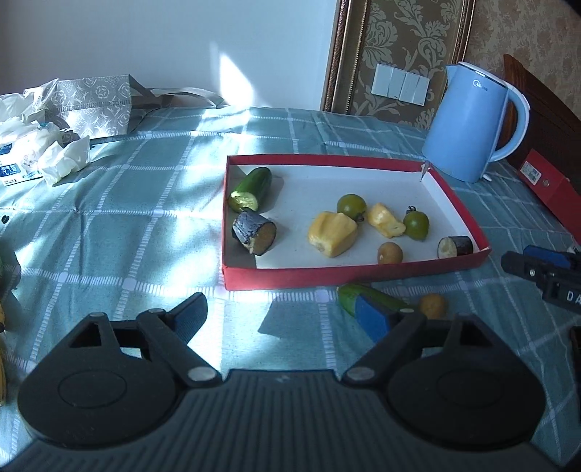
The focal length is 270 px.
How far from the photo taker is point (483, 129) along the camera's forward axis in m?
0.39

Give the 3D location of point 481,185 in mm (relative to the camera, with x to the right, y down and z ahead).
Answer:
(434, -97, 464)

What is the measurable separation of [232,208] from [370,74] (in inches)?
22.39

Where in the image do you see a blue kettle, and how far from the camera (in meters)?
(468, 123), 0.402 meters

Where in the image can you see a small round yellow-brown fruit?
(433, 306)

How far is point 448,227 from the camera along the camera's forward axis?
0.33m

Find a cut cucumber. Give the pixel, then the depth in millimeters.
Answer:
(251, 189), 295 millimeters

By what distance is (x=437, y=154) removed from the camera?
47.4 centimetres

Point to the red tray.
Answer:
[348,273]

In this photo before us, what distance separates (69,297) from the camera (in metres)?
0.20

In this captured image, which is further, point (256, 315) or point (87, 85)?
point (87, 85)

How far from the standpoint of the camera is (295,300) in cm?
23.8

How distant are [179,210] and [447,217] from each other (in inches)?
14.51

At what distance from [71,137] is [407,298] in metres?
0.61

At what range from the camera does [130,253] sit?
0.814ft

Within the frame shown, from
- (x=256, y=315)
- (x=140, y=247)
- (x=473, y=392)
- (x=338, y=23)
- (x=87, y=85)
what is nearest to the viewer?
(x=473, y=392)

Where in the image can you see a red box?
[548,185]

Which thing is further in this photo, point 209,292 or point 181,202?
point 181,202

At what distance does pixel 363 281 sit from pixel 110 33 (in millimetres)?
879

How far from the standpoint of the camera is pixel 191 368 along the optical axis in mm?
62

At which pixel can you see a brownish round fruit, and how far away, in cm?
(389, 253), 25.6 cm

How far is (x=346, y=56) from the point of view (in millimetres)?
560

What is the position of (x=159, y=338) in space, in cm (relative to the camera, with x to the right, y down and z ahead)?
(-3.8, 3.4, 7.4)
